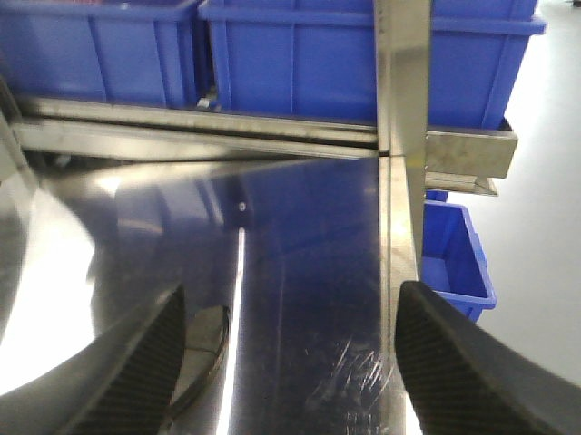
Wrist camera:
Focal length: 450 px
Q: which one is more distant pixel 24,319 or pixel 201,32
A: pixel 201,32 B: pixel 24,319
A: A
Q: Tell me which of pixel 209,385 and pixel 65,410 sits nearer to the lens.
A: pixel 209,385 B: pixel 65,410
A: B
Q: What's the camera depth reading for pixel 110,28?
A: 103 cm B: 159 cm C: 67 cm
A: C
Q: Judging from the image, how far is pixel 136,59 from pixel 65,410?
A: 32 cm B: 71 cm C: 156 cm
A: B
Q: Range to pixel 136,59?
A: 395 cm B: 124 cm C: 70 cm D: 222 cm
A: C
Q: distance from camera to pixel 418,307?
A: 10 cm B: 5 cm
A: A
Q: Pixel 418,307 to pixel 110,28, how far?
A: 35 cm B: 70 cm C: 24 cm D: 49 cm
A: B
